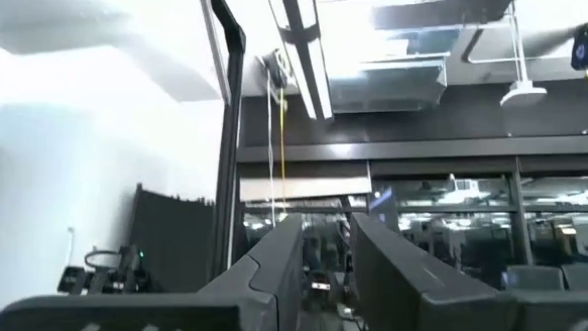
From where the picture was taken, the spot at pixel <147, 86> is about 3.65 meters away.
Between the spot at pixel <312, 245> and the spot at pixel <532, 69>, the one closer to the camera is the spot at pixel <532, 69>.
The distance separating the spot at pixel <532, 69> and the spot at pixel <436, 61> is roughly 1.30 meters.
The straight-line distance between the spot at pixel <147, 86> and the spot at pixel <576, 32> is 4.07 meters.
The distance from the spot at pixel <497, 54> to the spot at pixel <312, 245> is 2.75 meters.
